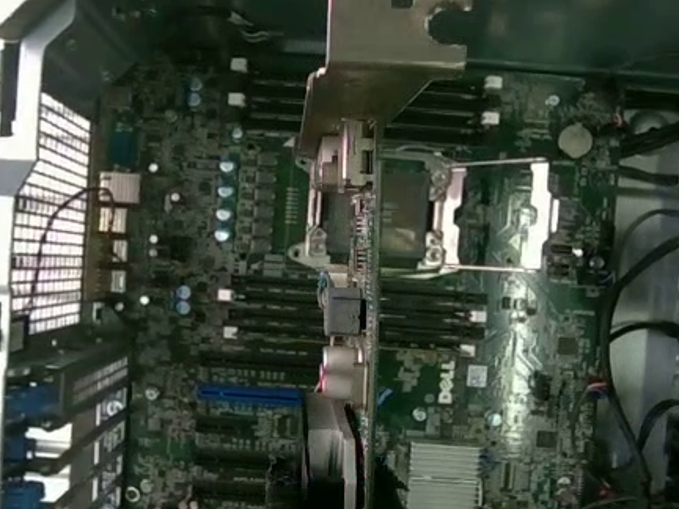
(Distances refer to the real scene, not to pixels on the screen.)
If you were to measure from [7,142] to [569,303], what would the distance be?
315 mm

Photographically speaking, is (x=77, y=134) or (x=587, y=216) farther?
(x=587, y=216)

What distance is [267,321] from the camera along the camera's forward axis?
37.3 cm

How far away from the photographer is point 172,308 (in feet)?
1.222

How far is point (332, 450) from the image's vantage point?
0.134 metres

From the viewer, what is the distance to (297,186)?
377 mm

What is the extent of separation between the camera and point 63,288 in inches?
12.08

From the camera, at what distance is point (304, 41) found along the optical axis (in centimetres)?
36.5

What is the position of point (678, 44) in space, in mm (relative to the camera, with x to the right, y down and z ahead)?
(171, -106, 330)

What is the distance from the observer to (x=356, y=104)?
13.3cm

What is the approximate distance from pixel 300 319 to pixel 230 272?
5.2 cm

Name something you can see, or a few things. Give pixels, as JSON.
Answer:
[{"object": "gpu", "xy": [343, 319]}]

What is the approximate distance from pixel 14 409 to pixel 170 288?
0.136 metres

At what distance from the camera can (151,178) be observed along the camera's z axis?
0.374 meters

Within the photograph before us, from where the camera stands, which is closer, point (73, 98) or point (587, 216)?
point (73, 98)

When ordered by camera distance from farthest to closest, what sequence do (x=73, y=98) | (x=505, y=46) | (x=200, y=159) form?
(x=200, y=159) > (x=505, y=46) > (x=73, y=98)

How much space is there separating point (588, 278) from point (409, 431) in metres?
0.142

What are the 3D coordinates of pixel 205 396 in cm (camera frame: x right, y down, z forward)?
(-8.1, 8.5, 36.3)
